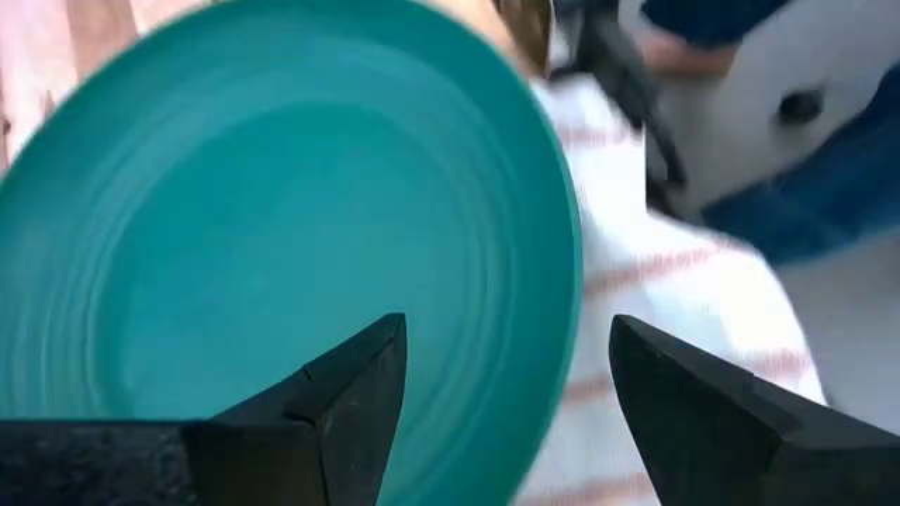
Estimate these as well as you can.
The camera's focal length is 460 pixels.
### How far ahead along the tool axis is the green plate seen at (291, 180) from the TCP in centimeters? Roughly is fine. Digits only.
11

### is the gripper right of the green plate
(Y/N)
Y

